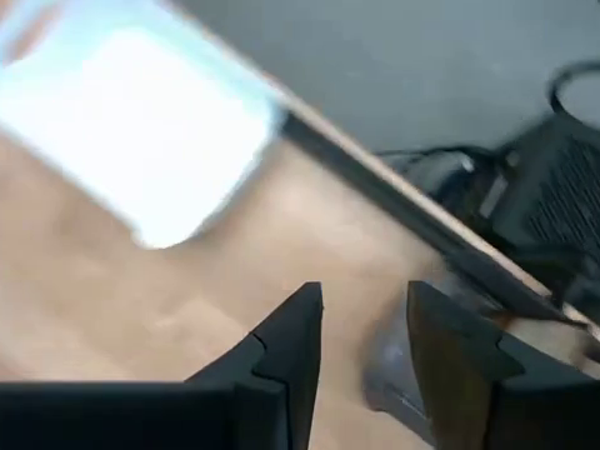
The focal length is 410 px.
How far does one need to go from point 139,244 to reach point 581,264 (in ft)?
1.236

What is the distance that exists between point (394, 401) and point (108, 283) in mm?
265

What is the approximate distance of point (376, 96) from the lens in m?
1.188

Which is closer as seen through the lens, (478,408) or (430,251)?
(478,408)

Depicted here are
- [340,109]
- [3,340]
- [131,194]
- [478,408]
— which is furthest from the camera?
[340,109]

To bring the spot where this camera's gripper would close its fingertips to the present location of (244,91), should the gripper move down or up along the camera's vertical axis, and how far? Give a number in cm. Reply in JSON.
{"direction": "up", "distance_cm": 12.5}

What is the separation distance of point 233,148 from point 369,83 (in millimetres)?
939

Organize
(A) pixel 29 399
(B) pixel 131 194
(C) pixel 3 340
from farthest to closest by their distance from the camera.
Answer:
(C) pixel 3 340, (B) pixel 131 194, (A) pixel 29 399

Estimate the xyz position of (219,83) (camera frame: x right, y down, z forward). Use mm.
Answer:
(-69, -123, 354)

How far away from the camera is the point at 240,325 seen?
0.360m

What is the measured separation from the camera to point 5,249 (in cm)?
36.4

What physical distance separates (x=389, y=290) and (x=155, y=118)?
0.851 ft

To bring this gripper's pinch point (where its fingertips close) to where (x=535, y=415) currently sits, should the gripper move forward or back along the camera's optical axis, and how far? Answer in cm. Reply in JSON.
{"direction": "back", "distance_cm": 5.9}

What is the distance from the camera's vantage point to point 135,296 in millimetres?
361

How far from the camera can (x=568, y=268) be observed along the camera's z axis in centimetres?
32.2

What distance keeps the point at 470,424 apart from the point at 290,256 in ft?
0.980

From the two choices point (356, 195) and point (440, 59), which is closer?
point (356, 195)

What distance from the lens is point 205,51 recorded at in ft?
1.015

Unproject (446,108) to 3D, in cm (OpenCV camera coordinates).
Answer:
(44.0, -35.0, 118.4)

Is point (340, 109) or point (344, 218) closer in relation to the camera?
point (344, 218)

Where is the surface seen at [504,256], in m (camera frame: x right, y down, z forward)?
(0.186, 0.029, 0.355)

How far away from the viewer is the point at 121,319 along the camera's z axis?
0.361 meters

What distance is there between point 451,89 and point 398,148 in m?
0.246

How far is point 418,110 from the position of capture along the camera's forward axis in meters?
1.184

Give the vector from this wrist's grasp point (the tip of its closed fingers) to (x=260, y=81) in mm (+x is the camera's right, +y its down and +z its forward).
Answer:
(-44, -120, 178)

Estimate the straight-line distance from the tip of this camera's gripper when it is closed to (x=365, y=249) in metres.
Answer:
0.258

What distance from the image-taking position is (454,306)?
8.4 centimetres
